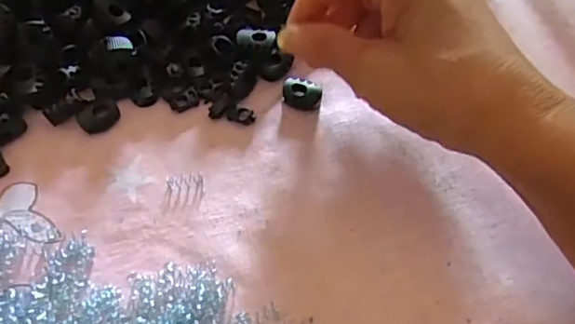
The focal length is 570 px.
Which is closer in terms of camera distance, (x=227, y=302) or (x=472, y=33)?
(x=472, y=33)

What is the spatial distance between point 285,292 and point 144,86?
13.5cm

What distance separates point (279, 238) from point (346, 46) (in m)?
0.10

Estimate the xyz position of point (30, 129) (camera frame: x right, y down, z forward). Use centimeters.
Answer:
(-13.7, -1.7, 30.5)

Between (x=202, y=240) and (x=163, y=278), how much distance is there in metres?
0.03

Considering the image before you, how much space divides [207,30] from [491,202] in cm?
17.9

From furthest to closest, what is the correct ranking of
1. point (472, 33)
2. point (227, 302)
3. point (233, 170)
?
point (233, 170) > point (227, 302) > point (472, 33)

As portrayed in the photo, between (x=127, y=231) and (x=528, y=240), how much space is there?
204 mm

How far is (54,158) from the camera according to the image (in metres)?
0.30

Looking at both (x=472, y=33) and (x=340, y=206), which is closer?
(x=472, y=33)

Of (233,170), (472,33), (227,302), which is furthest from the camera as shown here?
(233,170)

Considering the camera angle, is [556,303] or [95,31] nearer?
[556,303]

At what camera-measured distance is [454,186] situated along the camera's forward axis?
0.30 metres

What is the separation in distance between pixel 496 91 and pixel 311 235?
0.12 m

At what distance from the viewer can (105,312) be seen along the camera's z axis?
0.27 m

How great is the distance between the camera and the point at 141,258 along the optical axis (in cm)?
28.5

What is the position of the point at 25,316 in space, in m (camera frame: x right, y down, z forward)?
(-0.121, 0.071, 0.266)

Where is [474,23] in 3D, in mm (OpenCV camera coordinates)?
(78, -58, 239)

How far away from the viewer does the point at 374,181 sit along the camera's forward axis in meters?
0.30

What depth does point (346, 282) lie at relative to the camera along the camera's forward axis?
0.28 m

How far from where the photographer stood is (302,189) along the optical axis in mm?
301

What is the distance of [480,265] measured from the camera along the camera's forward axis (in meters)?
0.29

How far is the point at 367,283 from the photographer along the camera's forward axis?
28.4cm
